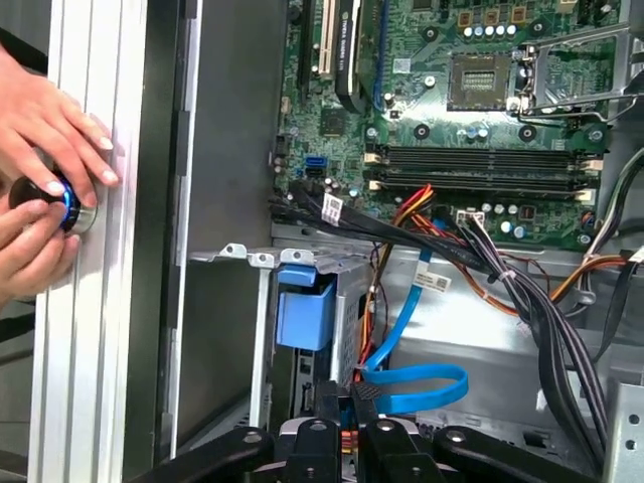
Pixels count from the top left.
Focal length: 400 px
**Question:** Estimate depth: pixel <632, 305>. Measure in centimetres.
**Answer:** 21.2 centimeters.

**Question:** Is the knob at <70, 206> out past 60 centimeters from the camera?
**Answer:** No.

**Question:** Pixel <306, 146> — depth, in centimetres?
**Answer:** 33.3 centimeters.

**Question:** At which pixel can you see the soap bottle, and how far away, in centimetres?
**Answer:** Not in view.

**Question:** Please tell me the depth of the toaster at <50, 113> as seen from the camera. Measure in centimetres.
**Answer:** Toaster not visible.

